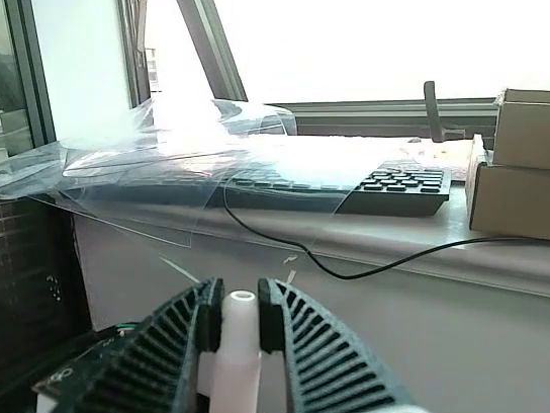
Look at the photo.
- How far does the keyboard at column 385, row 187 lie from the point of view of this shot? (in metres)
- 0.413 m
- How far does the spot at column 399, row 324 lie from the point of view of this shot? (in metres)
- 0.409 m
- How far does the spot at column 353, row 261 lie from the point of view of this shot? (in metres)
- 0.392 m
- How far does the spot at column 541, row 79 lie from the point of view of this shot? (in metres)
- 0.672 m
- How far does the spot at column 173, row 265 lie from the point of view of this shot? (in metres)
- 0.575 m
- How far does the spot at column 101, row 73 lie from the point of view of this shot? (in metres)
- 0.685 m
